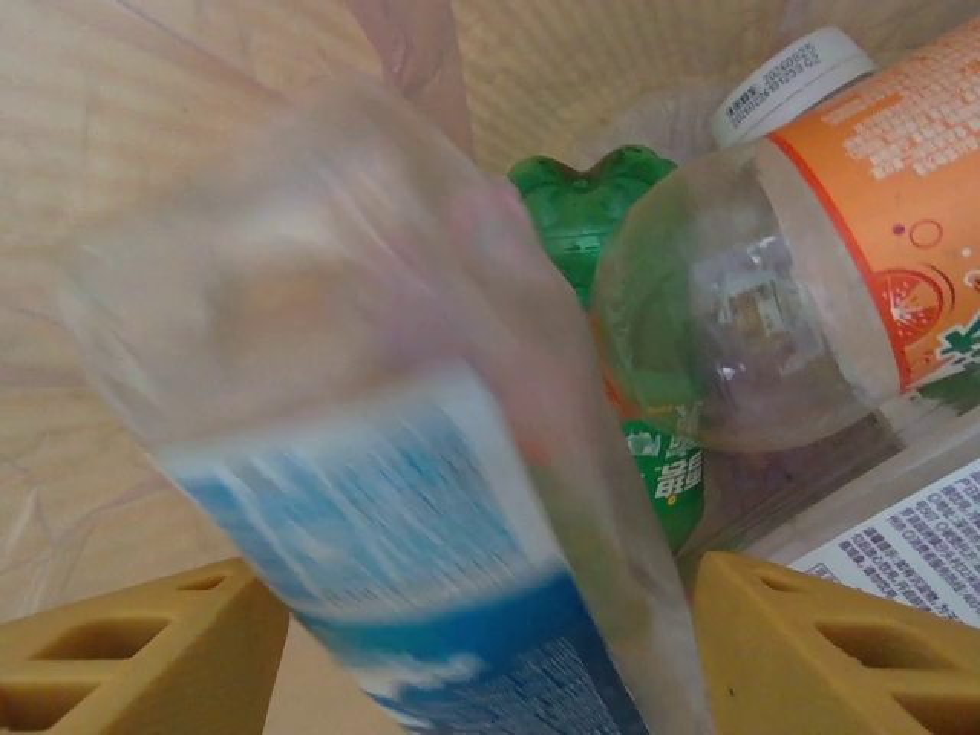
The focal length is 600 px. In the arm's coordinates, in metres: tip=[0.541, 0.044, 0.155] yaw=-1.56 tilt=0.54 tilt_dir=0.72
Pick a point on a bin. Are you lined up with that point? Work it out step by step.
Bin: pixel (124, 92)
Where the gripper would land: (631, 432)
Offset right in the picture ≈ -0.258 m
Offset up in the picture ≈ 0.161 m
Picture right, in the arm's axes = (cos(yaw), sin(yaw)) = (cos(-1.56), sin(-1.56)) = (0.011, -1.000)
Picture up, in the arm's axes = (-sin(yaw), cos(yaw)) = (1.000, 0.011)
Move = offset right · picture right + offset up · picture up = -0.258 · (0.011, -1.000) + 0.161 · (1.000, 0.011) = (0.158, 0.260) m
Goal = tip + move = (0.541, 0.044) + (0.158, 0.260) = (0.699, 0.304) m
Distance to move = √(0.158² + 0.260²) = 0.304 m
Lined up (within 0.02 m)? 0.304 ≥ 0.02, so no
